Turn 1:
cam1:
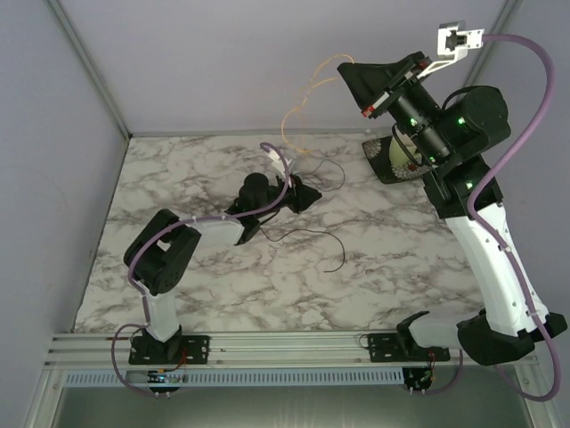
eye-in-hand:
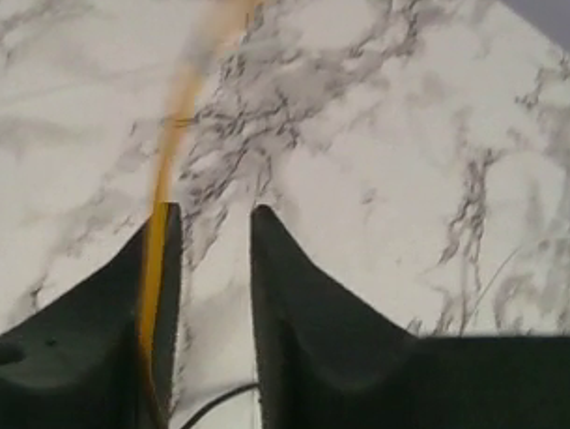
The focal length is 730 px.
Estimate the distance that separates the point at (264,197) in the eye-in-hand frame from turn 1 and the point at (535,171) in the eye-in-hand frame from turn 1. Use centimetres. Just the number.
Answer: 20.0
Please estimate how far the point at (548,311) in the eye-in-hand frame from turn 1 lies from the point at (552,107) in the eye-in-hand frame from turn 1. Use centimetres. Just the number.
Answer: 16.6
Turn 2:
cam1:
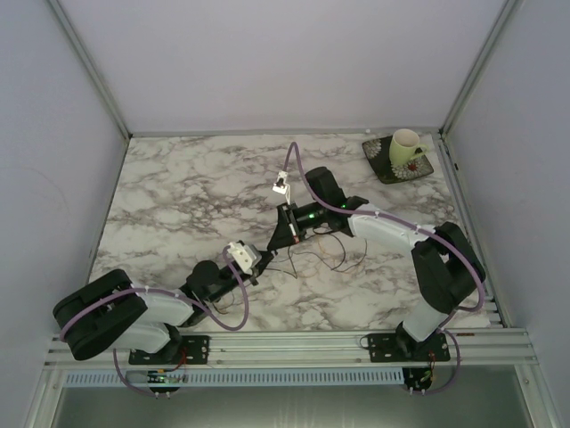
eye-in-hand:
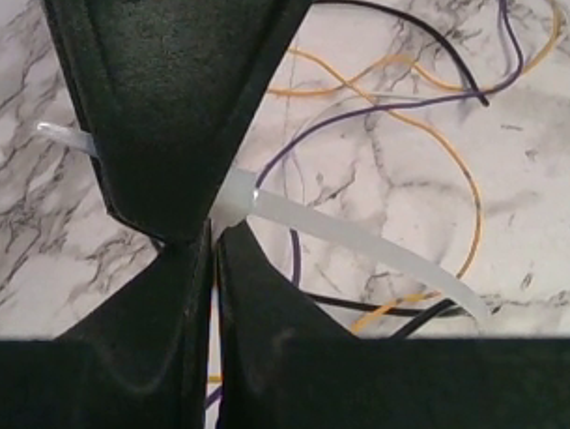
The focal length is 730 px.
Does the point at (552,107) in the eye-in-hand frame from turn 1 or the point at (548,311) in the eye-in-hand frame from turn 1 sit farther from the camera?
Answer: point at (552,107) in the eye-in-hand frame from turn 1
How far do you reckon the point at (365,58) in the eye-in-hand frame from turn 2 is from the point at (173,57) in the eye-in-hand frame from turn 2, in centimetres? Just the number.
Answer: 24.3
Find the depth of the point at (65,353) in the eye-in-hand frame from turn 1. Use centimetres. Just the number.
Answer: 7.6
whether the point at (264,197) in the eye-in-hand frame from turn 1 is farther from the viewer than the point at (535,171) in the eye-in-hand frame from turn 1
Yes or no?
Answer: no
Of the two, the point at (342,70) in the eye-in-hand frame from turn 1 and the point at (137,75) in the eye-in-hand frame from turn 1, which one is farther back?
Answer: point at (342,70) in the eye-in-hand frame from turn 1
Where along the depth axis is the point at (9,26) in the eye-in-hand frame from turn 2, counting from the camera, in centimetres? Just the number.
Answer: 36.0
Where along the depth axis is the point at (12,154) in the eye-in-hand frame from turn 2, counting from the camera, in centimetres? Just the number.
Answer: 31.2
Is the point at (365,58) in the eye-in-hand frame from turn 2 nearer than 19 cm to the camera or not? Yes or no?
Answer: no
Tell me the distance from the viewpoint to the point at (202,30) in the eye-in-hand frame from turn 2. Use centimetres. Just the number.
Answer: 10.4
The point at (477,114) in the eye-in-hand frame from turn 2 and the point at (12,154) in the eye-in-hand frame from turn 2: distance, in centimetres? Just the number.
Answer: 20.1
